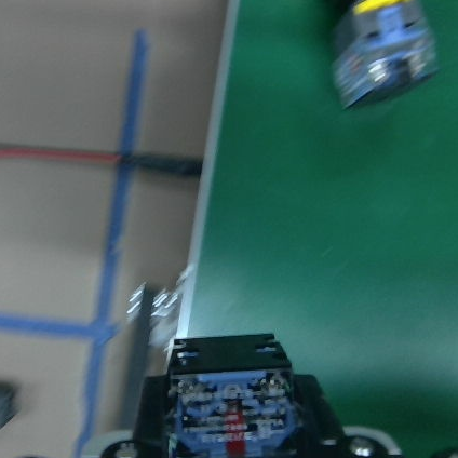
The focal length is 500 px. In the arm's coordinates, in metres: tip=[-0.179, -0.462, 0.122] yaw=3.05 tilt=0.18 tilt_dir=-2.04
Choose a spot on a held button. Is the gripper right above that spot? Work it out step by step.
Held button: at (229, 425)
Going straight down, the gripper lands at: (227, 406)
Gap right in the picture ~ -0.002 m
Gap up in the picture ~ 0.002 m
Picture right, in the arm's axes = (cos(yaw), sin(yaw)) = (cos(3.05), sin(3.05)) = (-0.996, 0.091)
Picture up, in the arm's axes = (-sin(yaw), cos(yaw)) = (-0.091, -0.996)
Move = gap right * picture right + gap up * picture up = -0.002 * (-0.996, 0.091) + 0.002 * (-0.091, -0.996) = (0.002, -0.002) m
New position = tip + move = (-0.179, -0.462) + (0.002, -0.002) = (-0.177, -0.464) m
Length of the move = sqrt(0.002**2 + (-0.002)**2) = 0.003 m
Lined up (within 0.02 m)? 0.003 < 0.02, so yes
